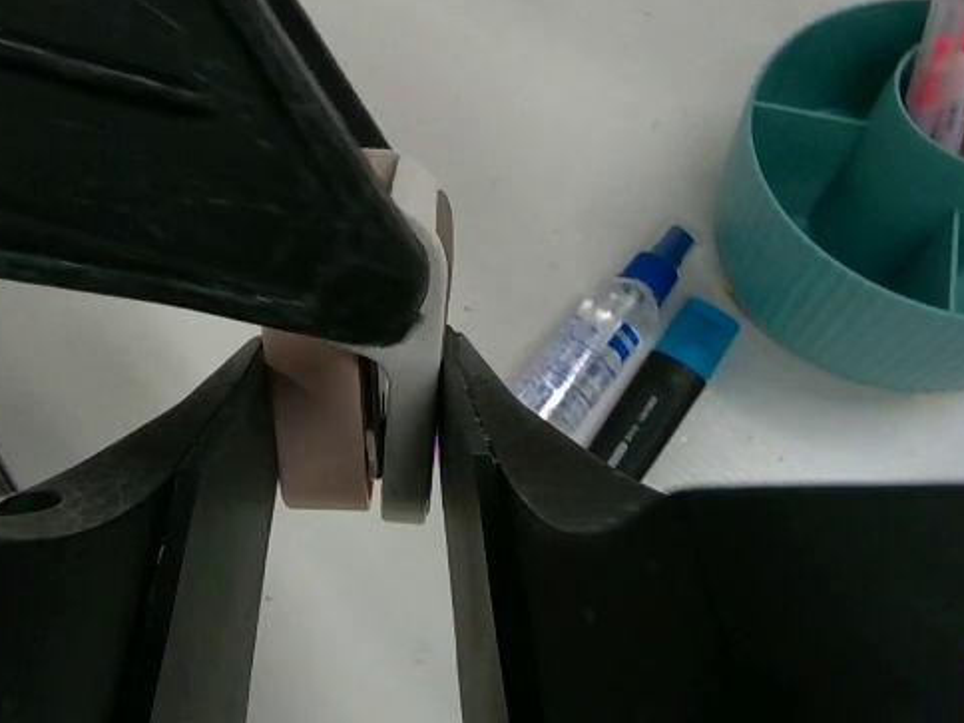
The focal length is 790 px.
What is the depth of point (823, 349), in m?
0.313
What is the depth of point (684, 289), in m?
0.370
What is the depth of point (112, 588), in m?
0.060
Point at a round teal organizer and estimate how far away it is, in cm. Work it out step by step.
Pixel: (869, 243)
Edges: (868, 4), (868, 383)
Span in the image = 383 - 4 = 379 px
Actual span ≈ 15.7 cm
Depth = focal length × actual span / span in the image = 790 × 15.7 / 379 = 32.7 cm
